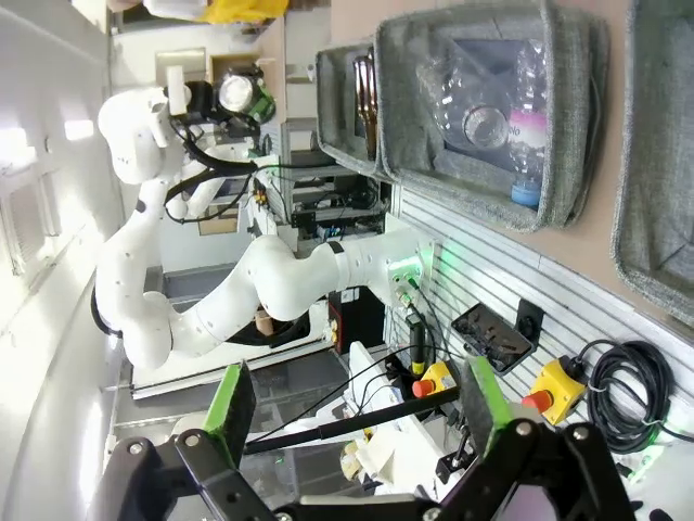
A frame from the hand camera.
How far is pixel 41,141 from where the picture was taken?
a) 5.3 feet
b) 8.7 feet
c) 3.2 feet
b
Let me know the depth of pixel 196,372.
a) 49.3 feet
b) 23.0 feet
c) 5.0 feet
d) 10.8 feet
d
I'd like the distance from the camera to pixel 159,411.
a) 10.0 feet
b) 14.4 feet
a
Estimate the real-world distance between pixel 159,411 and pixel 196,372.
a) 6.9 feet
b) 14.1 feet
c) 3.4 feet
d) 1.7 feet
d
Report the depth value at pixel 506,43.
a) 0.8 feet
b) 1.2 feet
b
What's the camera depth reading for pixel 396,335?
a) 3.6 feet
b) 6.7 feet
a
